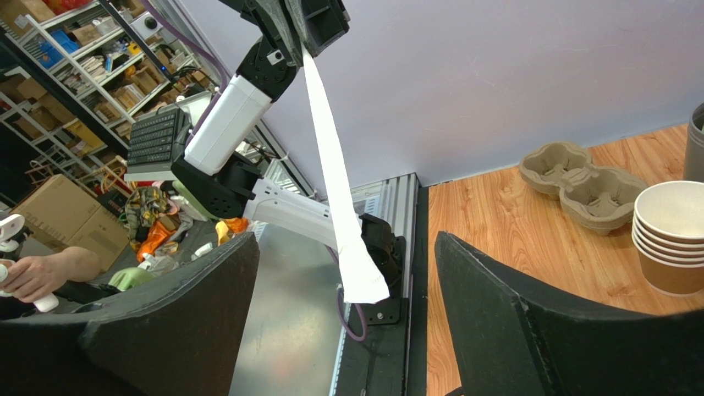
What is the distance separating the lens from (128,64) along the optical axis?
3878 millimetres

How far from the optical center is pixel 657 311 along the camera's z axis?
18.31 inches

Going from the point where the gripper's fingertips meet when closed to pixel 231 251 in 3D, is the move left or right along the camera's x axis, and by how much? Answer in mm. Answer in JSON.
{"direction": "left", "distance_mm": 38}

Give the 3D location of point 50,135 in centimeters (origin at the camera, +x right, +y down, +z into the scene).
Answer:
(-341.6, -71.1, 404.1)

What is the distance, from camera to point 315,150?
918mm

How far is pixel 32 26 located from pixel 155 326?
470.8 cm

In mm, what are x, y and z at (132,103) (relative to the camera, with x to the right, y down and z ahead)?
(-2422, -1057, 3970)

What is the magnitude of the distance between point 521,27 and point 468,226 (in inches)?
15.04

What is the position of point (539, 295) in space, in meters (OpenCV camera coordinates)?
(0.043, 0.022, 0.079)

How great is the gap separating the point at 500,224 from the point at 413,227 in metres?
0.18

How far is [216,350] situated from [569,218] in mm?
670

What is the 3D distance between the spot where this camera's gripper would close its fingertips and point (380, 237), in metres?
0.47

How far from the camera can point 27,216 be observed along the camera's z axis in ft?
9.99

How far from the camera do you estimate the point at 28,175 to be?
3.86 m

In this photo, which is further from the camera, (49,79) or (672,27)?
(49,79)

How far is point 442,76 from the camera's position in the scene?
2.389 feet

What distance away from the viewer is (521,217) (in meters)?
0.67

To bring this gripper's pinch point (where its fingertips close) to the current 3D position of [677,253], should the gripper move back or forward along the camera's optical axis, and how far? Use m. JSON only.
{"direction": "forward", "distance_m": 0.247}

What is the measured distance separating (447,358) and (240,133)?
458 mm

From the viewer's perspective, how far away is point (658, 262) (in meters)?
0.42

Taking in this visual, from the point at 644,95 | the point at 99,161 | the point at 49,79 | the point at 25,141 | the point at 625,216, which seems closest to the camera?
the point at 625,216

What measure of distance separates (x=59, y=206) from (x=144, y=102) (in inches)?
55.88

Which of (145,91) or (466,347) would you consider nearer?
(466,347)

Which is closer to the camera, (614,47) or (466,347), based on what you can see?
(466,347)

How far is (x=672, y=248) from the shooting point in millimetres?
400

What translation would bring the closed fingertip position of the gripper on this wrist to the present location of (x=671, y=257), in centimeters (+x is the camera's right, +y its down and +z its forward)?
(37.5, 5.3, 25.6)

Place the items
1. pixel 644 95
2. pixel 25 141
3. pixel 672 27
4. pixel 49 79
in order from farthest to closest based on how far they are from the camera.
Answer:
pixel 25 141 > pixel 49 79 > pixel 644 95 > pixel 672 27
